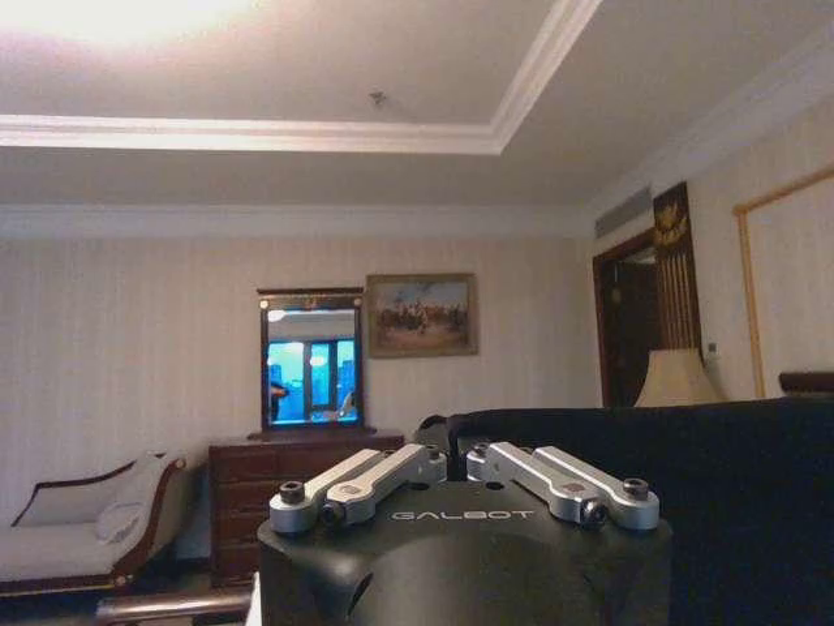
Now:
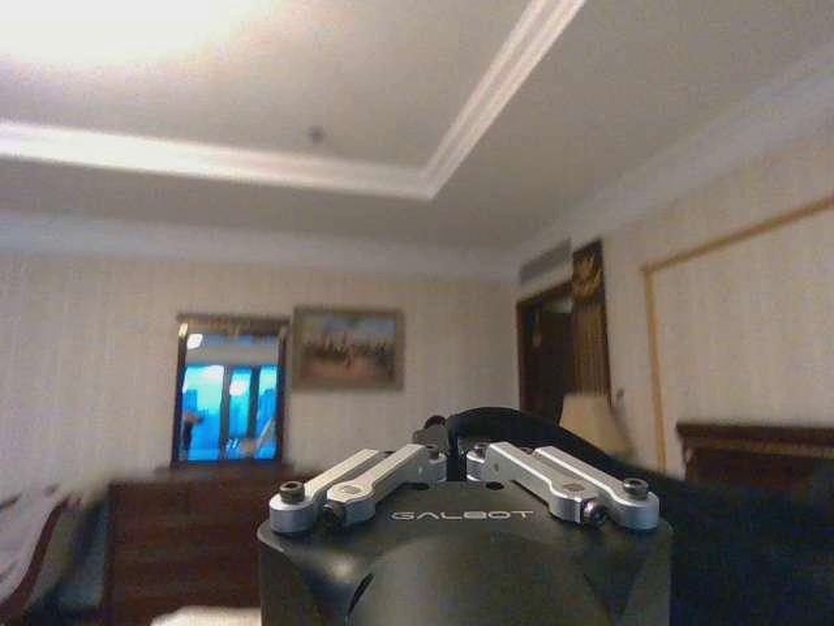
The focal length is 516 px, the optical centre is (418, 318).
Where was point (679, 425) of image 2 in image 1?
[783, 377]
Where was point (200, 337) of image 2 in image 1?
[279, 310]
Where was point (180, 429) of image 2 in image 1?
[268, 398]
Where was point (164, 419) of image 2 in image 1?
[253, 389]
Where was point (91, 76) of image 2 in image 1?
[162, 61]
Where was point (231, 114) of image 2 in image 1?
[293, 85]
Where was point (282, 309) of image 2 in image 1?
[355, 279]
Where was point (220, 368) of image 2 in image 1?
[301, 341]
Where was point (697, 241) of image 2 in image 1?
[801, 173]
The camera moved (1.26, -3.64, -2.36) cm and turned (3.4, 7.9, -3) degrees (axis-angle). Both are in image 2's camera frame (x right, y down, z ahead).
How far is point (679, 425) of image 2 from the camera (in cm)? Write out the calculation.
In image 1: (783, 377)
Lens distortion: small
Corrected for the turn = (783, 377) rotated by (-3.4, -7.9, 3) degrees = (684, 418)
Parallax in y = 418 - 425 = -7 px, too small to triangulate
Depth: about 226.5 cm
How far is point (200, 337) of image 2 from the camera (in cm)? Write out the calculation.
In image 1: (279, 310)
Lens distortion: small
Corrected for the turn = (279, 310) rotated by (-3.4, -7.9, 3) degrees = (199, 331)
Parallax in y = 331 - 337 = -6 px, too small to triangulate
Depth: about 333.8 cm
